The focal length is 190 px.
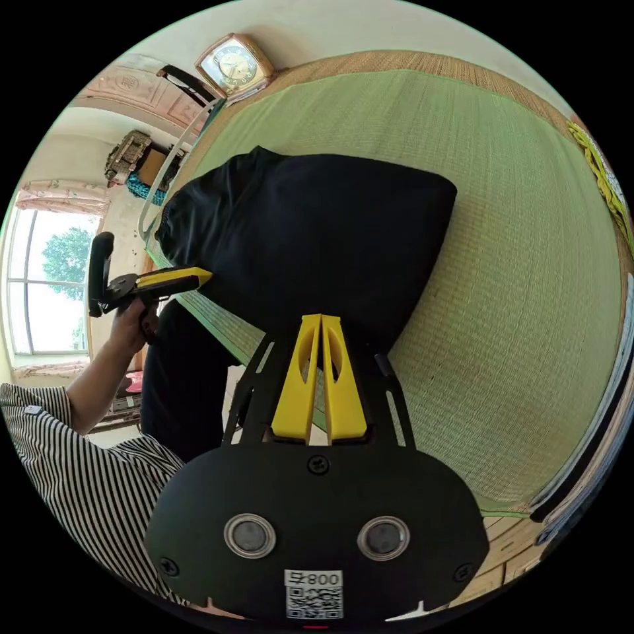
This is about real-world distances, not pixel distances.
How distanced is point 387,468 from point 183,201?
2.044ft

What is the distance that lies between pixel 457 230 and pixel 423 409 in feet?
0.654

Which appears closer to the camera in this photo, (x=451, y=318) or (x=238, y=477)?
(x=238, y=477)

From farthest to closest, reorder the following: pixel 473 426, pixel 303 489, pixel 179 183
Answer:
1. pixel 179 183
2. pixel 473 426
3. pixel 303 489

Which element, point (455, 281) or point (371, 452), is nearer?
point (371, 452)

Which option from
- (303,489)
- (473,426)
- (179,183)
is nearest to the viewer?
(303,489)

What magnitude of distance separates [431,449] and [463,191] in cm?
30.4

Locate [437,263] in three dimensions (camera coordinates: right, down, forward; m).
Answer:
(0.122, -0.062, 0.169)

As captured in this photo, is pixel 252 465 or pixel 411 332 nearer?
pixel 252 465

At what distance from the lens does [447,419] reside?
0.515 ft

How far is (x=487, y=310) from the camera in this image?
14.6cm

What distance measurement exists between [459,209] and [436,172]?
0.062m

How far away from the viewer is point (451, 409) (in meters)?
0.157

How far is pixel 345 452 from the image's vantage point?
0.048m

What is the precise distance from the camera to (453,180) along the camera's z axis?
0.156 m

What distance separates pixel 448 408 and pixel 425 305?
11.3 cm

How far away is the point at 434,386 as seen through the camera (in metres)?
0.168

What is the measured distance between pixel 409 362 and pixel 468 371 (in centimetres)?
6.6

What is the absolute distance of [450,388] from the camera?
0.160 meters

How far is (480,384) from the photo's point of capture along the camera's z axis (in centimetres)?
14.6

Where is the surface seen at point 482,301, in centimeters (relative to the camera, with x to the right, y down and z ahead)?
(16.5, -2.2, 14.9)

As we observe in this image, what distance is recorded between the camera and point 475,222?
5.88 inches

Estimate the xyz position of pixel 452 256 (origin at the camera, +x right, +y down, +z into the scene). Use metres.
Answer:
(0.138, -0.070, 0.163)
